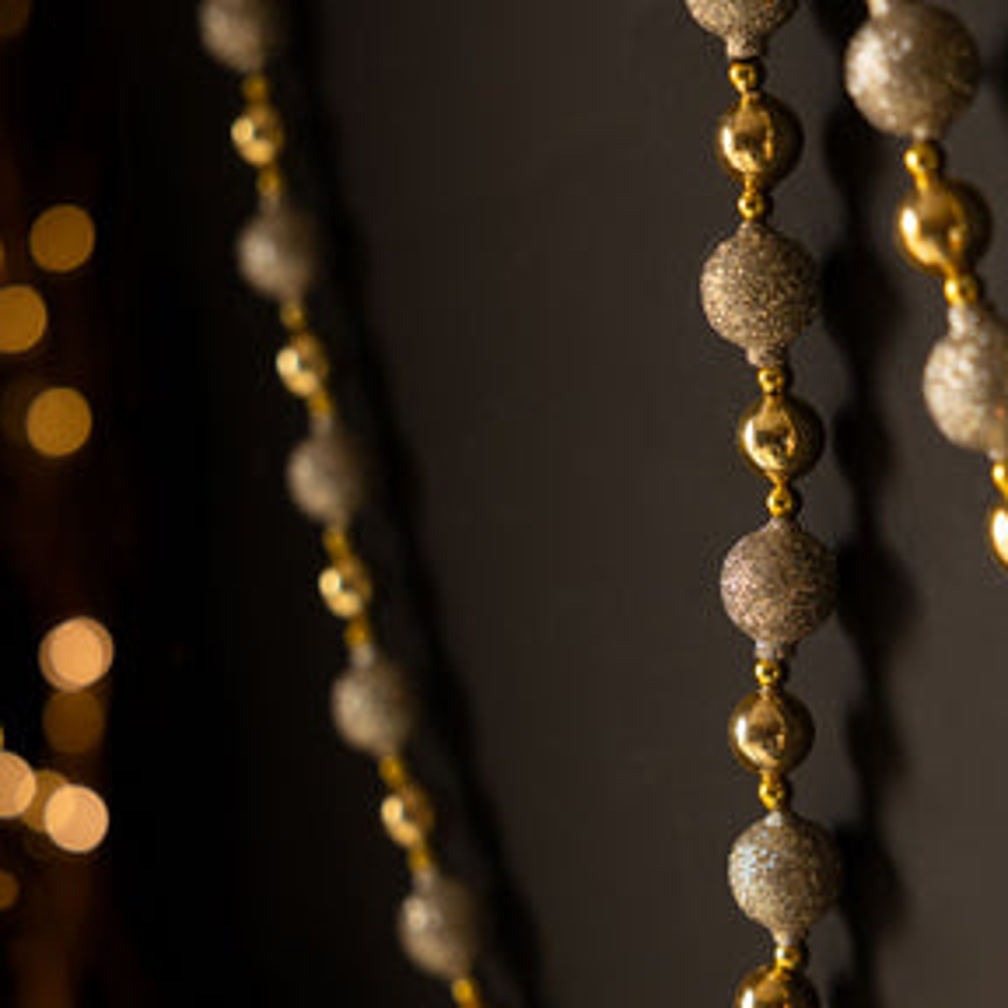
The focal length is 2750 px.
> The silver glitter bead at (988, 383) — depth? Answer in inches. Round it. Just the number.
15
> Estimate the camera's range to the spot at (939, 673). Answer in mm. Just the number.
416
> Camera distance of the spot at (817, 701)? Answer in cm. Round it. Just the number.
44
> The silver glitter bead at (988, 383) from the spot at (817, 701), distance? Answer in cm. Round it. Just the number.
8
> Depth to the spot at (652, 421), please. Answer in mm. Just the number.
461
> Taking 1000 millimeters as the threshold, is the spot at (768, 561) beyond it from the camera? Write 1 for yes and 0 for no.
0
